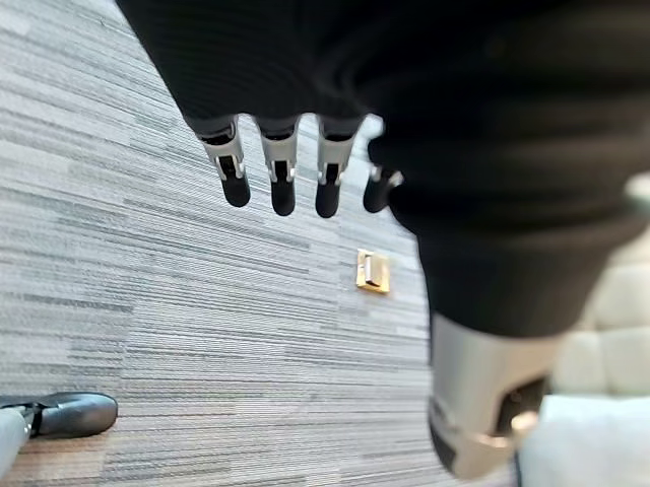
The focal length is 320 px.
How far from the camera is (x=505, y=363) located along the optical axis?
2.45 inches

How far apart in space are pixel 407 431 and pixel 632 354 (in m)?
0.767

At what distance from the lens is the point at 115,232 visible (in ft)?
1.906

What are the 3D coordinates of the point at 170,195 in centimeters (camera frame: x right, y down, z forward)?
(-32.5, -13.6, 64.4)

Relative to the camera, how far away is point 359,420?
76.3 cm

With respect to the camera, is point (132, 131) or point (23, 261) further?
point (132, 131)

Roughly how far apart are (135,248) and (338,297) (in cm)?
45.0

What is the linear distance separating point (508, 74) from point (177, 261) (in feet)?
2.186

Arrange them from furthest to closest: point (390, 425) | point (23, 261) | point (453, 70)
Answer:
point (390, 425)
point (23, 261)
point (453, 70)

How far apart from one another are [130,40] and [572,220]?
901 millimetres

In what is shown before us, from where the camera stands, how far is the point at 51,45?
59.2cm

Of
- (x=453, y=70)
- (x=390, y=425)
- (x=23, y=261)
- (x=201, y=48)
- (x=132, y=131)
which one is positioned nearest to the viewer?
(x=453, y=70)

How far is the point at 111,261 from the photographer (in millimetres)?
568

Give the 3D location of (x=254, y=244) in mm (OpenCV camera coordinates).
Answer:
(-174, -42, 717)

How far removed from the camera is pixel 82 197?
56.7cm

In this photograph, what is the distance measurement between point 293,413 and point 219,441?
0.500ft

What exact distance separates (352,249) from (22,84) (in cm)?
73.2

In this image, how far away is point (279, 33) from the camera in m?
0.061

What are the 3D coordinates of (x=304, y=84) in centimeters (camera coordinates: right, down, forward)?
(-0.7, -4.3, 7.7)

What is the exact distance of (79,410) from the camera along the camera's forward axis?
0.477 meters

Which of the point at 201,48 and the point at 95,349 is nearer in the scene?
the point at 201,48

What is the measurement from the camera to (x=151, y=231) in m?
0.612

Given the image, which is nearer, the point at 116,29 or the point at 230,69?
the point at 230,69
